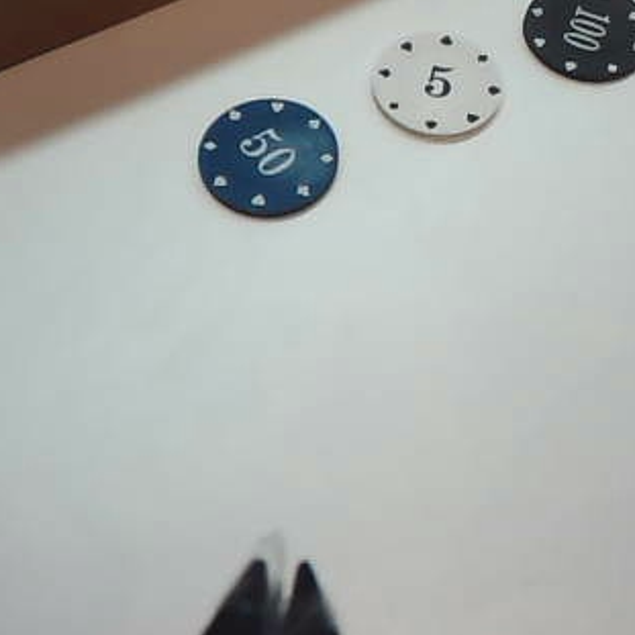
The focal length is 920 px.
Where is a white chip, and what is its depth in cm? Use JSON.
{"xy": [435, 84], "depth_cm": 26.8}
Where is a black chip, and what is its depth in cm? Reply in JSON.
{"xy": [584, 29], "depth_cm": 28.2}
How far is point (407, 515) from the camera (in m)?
0.206
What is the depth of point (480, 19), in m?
0.284
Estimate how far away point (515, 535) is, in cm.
20.5
